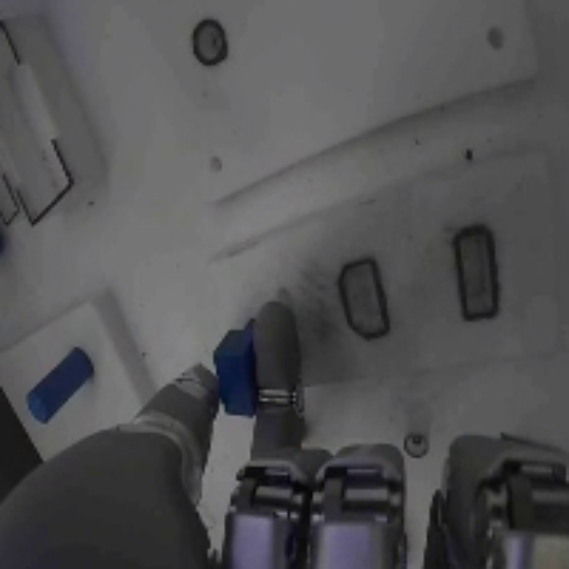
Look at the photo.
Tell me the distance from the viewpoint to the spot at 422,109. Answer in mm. The camera is 109 millimeters from the spot at 422,109.
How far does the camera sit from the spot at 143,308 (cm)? About 18.3 centimeters from the camera.
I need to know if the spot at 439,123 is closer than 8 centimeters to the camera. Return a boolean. false
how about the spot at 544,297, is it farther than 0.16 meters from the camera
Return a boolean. false
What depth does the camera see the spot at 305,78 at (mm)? Close to 117 millimeters.
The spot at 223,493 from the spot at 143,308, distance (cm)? Roughly 9.8 centimeters in a straight line.
